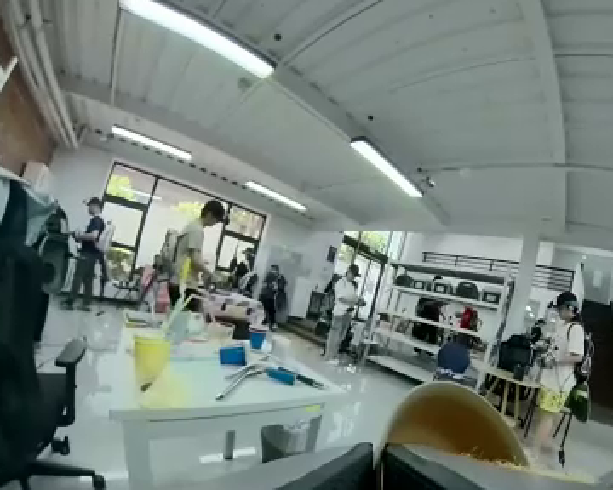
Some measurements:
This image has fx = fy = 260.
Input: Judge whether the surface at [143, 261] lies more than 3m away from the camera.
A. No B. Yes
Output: B. Yes
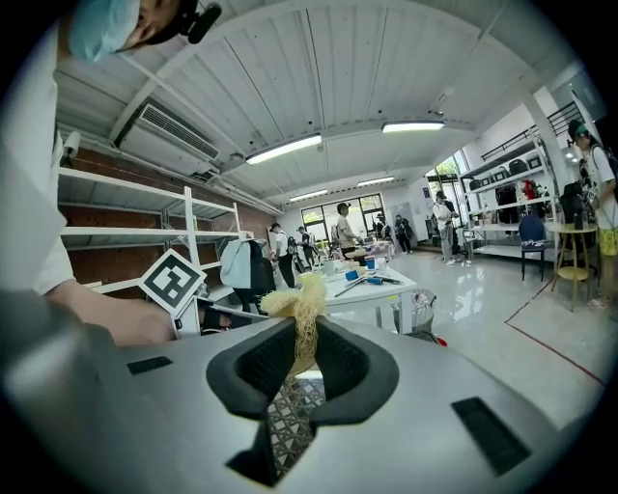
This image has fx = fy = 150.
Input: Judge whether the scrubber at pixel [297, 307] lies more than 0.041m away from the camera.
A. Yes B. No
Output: A. Yes
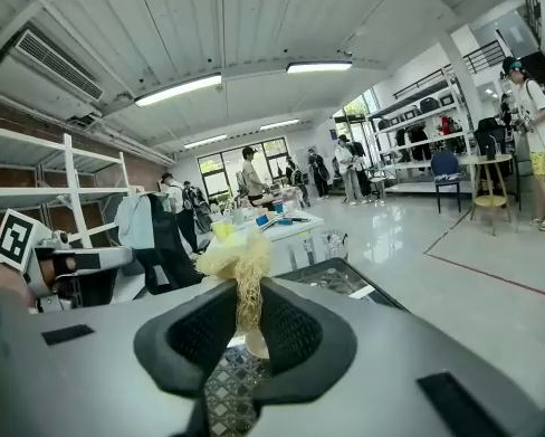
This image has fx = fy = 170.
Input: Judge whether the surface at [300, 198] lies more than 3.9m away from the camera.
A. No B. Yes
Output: A. No
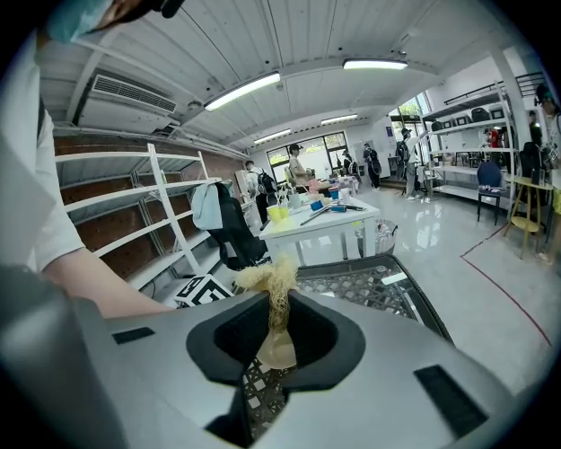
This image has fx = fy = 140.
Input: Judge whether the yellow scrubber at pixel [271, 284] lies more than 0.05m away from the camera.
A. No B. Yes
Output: B. Yes
